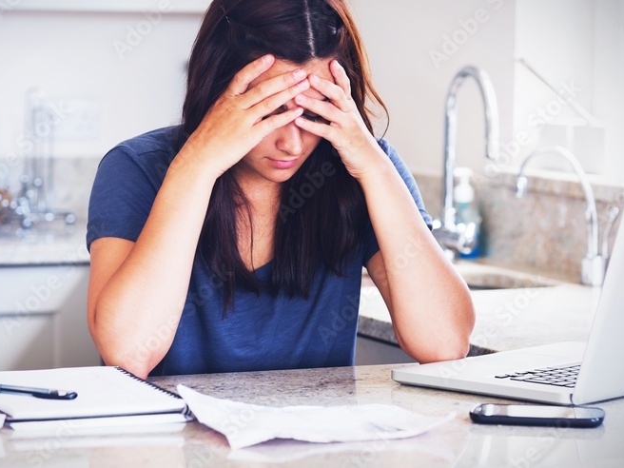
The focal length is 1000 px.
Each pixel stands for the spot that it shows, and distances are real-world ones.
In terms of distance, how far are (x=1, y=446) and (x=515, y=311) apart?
113cm

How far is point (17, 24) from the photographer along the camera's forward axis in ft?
9.16

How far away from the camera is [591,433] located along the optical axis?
99 cm

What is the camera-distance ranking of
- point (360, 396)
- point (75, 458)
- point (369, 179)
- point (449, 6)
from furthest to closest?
point (449, 6)
point (369, 179)
point (360, 396)
point (75, 458)

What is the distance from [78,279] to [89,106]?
72 cm

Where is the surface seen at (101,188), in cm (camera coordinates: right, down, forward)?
(-30, -6, 142)

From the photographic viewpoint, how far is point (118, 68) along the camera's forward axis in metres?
2.89

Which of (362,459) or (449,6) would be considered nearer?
(362,459)

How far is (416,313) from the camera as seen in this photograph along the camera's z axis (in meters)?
1.38

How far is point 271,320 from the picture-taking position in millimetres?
1461

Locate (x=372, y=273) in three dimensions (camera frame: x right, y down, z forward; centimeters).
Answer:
(9, 6, 152)

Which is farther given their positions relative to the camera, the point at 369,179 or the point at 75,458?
the point at 369,179

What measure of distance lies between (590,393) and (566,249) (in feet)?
3.97

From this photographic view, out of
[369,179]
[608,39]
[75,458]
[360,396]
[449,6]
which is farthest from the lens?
[449,6]

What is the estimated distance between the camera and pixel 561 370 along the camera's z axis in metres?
1.23

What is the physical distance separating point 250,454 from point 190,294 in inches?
22.6

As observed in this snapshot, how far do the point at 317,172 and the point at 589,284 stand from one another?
0.85m

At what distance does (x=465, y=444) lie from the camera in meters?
0.95

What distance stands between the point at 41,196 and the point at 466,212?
1216mm

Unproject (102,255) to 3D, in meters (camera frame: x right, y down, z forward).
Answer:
(-0.29, 0.03, 1.37)

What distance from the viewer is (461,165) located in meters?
2.64

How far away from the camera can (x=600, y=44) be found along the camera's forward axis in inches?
88.6
